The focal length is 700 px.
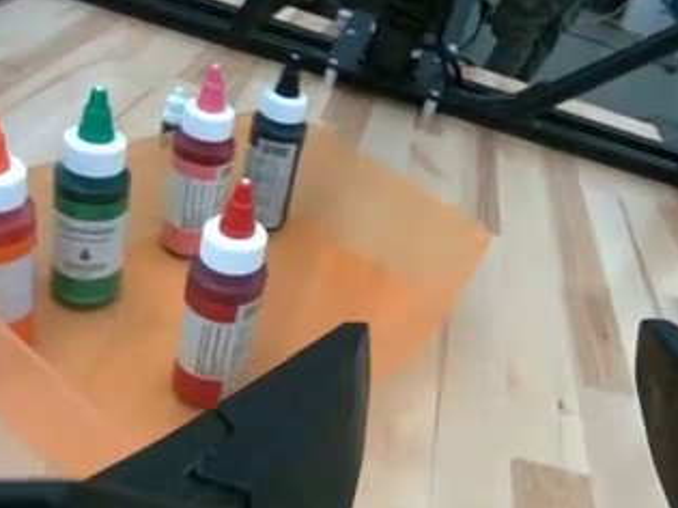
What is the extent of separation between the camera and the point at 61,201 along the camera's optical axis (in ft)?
1.17

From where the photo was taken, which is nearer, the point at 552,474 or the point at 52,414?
the point at 52,414

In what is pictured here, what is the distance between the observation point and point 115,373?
36.8 cm

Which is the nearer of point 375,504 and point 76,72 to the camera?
point 375,504

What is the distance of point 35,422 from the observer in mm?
307

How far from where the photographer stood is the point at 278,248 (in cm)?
48.1

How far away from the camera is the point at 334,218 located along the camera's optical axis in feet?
1.63

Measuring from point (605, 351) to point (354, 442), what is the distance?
41.9 cm

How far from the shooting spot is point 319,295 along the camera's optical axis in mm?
451

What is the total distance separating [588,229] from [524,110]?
7.50 inches

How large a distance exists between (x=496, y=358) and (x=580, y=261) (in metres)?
0.17

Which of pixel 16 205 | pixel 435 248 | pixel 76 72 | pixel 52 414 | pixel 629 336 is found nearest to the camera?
pixel 52 414

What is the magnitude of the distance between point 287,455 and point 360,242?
16.61 inches

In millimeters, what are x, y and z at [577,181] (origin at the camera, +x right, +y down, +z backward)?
(247, -74, -692)

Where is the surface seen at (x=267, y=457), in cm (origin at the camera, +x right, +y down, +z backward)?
(-0.6, 1.9, -6.7)

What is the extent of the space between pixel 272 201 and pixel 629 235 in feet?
1.14

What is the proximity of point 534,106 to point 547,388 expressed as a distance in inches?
16.08

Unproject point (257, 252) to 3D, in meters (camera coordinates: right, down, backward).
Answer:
(-0.034, -0.001, -0.312)

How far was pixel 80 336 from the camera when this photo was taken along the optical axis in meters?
0.38

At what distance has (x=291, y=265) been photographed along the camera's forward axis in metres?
0.47

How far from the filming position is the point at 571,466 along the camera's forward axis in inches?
14.90

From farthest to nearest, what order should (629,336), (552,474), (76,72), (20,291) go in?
(76,72) > (629,336) > (552,474) > (20,291)

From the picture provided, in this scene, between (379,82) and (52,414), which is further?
(379,82)
